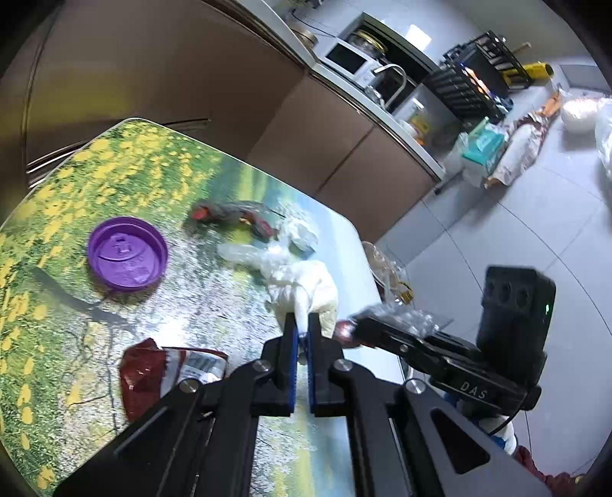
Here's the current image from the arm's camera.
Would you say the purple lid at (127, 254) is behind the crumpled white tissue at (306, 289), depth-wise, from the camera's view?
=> yes
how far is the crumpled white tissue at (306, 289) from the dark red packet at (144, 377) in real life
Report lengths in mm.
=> 121 millimetres
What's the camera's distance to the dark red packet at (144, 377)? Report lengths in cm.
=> 11.0 centimetres
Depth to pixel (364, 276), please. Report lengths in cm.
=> 45.8 centimetres
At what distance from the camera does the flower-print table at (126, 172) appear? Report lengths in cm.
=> 24.3 centimetres
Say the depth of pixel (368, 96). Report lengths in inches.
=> 51.6 inches
